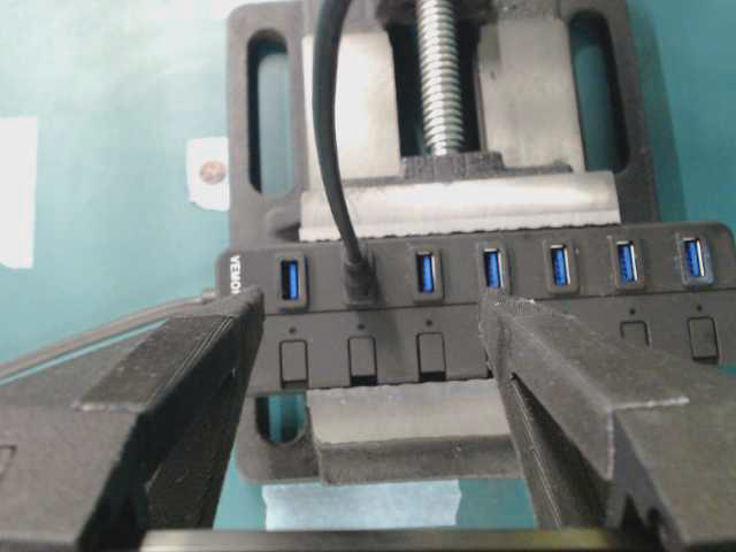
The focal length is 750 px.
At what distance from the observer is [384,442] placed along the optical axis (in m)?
0.22

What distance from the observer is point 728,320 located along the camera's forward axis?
0.23 m

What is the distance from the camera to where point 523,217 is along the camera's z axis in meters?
0.23

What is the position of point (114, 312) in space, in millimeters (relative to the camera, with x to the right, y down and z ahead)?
(-94, 10, 282)

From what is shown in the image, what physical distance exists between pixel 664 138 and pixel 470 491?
157 mm

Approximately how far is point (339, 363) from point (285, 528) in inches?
3.16

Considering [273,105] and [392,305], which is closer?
[392,305]

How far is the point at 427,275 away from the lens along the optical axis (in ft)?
0.75

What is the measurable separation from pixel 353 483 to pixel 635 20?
0.22 m

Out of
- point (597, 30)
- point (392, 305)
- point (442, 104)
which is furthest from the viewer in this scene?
point (597, 30)

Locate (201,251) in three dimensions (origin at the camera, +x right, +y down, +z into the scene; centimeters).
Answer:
(-6.2, -1.3, 28.6)

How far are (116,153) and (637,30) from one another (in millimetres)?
216

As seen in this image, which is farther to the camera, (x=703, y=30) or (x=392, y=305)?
(x=703, y=30)

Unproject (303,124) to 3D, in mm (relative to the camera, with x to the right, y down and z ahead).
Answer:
(-23, -60, 279)

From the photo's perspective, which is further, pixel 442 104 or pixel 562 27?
pixel 562 27

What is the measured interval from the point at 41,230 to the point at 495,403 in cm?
18.6

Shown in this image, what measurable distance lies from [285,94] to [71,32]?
0.303 ft

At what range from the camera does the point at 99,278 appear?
0.28 m

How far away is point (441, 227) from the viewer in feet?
0.77

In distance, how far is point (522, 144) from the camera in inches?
10.43

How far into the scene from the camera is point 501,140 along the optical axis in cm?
26.5

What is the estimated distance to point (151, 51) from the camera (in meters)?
0.30

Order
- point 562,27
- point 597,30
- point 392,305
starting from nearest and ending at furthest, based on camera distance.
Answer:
1. point 392,305
2. point 562,27
3. point 597,30
